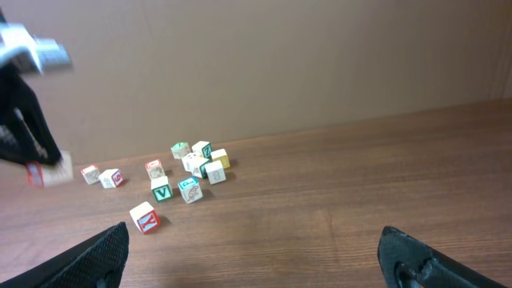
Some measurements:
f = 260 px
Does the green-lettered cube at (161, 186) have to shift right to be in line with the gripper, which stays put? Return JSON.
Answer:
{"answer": true}
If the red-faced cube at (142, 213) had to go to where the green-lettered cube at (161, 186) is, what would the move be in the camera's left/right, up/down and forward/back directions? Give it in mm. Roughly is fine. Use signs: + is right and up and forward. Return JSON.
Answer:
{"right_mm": 2, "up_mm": 27, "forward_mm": 71}
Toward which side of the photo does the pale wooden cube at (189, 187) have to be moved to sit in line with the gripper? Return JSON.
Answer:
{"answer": "right"}
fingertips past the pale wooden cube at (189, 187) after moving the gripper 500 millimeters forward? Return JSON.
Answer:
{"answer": true}
